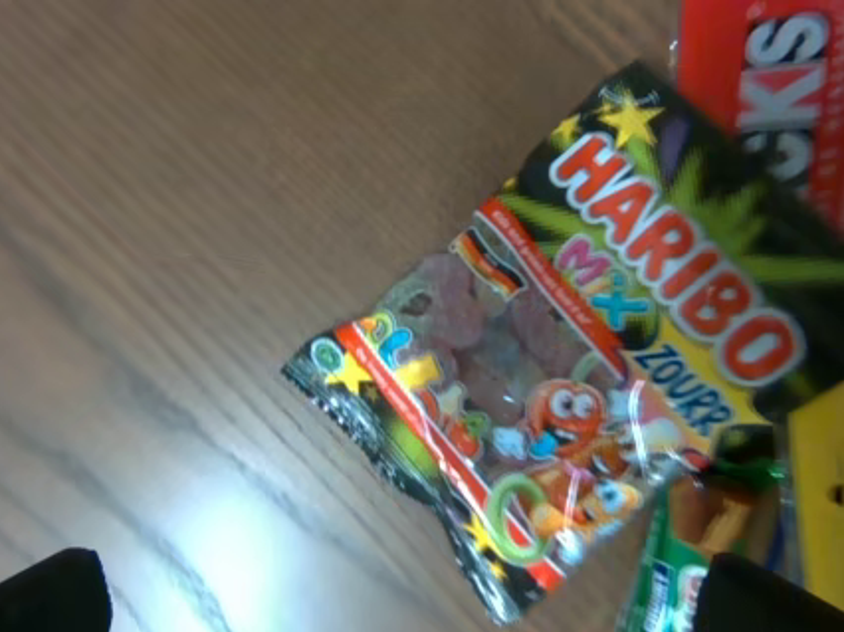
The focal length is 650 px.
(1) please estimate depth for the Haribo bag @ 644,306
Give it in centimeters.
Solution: Around 20.4cm.
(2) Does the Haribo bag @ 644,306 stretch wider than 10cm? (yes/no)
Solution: Yes.
